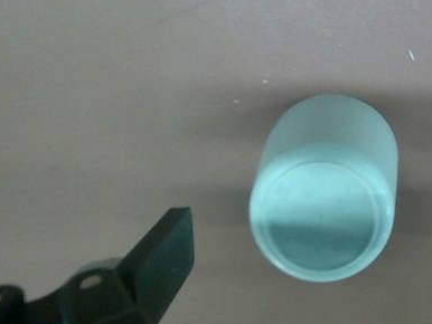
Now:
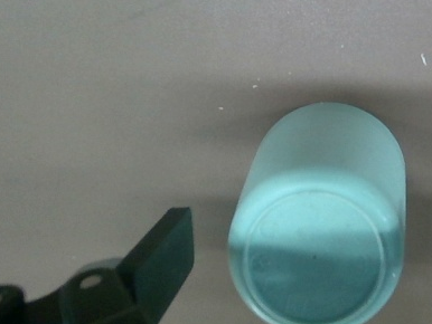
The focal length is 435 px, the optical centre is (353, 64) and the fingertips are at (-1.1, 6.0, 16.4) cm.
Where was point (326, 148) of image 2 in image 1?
[329, 128]
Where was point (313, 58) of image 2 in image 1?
[316, 56]
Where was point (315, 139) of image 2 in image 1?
[319, 121]
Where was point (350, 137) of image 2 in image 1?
[350, 120]
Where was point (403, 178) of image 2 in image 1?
[395, 159]
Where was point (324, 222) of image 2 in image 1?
[328, 187]
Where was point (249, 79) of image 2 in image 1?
[259, 75]
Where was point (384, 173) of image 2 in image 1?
[378, 150]
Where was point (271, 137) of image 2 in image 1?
[281, 124]
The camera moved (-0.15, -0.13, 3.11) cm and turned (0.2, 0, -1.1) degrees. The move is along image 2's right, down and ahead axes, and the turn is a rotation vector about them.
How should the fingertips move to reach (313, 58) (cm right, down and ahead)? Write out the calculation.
Same point in image 1: (316, 56)
Lens distortion: small
With the camera's turn undone = (316, 56) rotated by (-0.2, 0, 1.1) degrees = (316, 57)
Parallax in x = 316 − 313 = 3 px, too small to triangulate
Depth by eye ≈ 21.3 cm
Right of the camera = (x − centre x) × depth ÷ focal length = (313 − 353) × 21.3 ÷ 435 = -2.0 cm
Down from the camera = (y − centre y) × depth ÷ focal length = (58 − 64) × 21.3 ÷ 435 = -0.3 cm
From the fingertips = (right, down, depth) − fingertips = (-2.0, -0.3, 21.3) − (-1.1, 6.0, 16.4) = (-0.9, -6.3, 4.9) cm
Between the fingers? no
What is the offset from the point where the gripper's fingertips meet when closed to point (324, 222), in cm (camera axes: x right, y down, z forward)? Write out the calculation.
Same point in image 1: (328, 187)
Lens distortion: small
With the camera's turn undone = (328, 187) rotated by (-0.2, 0, 1.1) degrees = (326, 188)
Parallax in y = 188 − 222 = -34 px
Pixels from centre = 188 − 64 = 124 px
Depth = (focal length × move down − pixels from centre × move ahead) ÷ parallax = (435 × (-0.13) − 124 × 3.11) ÷ (-34) = (-56.55 − 385.64) ÷ (-34) = -442.19 ÷ (-34) = 13.0 cm
Right of the camera = (x − centre x) × depth ÷ focal length = (324 − 353) × 13.0 ÷ 435 = -0.9 cm
Down from the camera = (y − centre y) × depth ÷ focal length = (222 − 64) × 13.0 ÷ 435 = 4.7 cm
From the fingertips = (right, down, depth) − fingertips = (-0.9, 4.7, 13.0) − (-1.1, 6.0, 16.4) = (0.2, -1.3, -3.4) cm
Between the fingers? maybe
